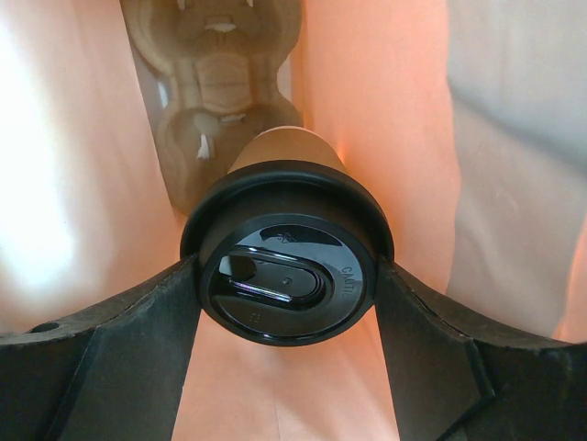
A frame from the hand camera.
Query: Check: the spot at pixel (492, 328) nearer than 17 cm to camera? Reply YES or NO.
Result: YES
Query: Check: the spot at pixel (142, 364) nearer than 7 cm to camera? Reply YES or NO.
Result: NO
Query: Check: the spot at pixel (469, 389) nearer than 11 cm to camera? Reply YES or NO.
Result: YES
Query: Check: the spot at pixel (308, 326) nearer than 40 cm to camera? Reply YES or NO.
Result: YES
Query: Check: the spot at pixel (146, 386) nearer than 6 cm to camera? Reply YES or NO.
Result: NO
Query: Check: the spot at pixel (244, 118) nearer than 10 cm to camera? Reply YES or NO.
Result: NO
